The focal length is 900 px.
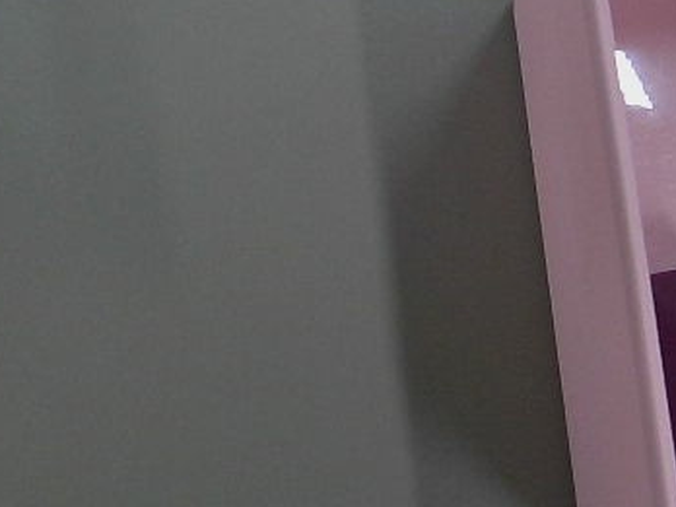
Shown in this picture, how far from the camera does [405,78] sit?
343mm

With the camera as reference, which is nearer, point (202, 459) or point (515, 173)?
point (202, 459)

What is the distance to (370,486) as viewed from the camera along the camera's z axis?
0.324 m

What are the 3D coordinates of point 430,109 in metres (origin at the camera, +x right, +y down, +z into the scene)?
(0.035, -0.055, 0.343)

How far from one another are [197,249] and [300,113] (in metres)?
0.063

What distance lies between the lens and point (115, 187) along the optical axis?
330mm

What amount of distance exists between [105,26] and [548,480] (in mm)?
233

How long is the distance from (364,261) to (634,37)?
14.1cm

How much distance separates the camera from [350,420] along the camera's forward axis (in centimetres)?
32.6

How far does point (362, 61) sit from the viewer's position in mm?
343

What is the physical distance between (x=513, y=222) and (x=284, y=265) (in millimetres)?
88

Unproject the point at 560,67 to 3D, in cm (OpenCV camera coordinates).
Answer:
(7.3, -6.1, 29.1)

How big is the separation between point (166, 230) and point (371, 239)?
7.5cm

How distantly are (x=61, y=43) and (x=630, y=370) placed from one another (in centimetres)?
23.0

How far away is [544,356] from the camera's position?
334 millimetres

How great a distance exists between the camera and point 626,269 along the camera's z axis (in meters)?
0.243

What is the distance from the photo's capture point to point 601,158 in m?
0.255

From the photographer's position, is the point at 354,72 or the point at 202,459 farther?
the point at 354,72

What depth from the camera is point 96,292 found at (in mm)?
325

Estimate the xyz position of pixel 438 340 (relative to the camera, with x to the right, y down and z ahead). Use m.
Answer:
(0.037, 0.032, 0.332)
